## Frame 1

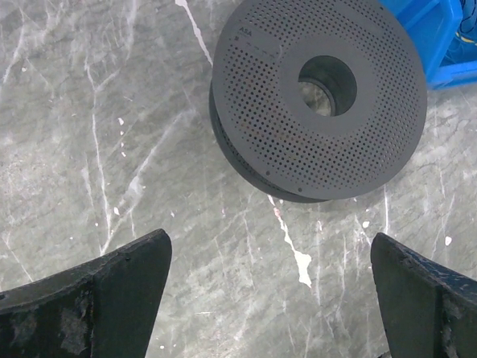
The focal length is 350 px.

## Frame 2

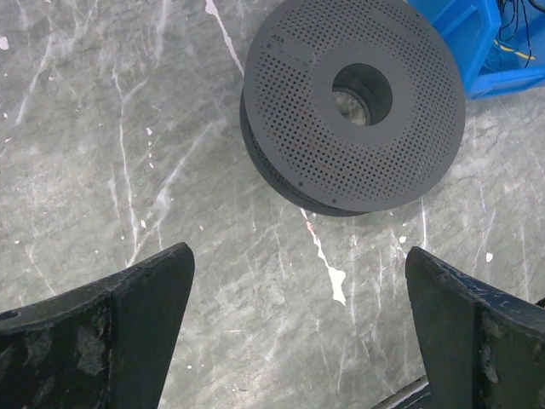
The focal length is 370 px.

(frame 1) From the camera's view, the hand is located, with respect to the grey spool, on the left.
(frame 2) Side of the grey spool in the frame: right.
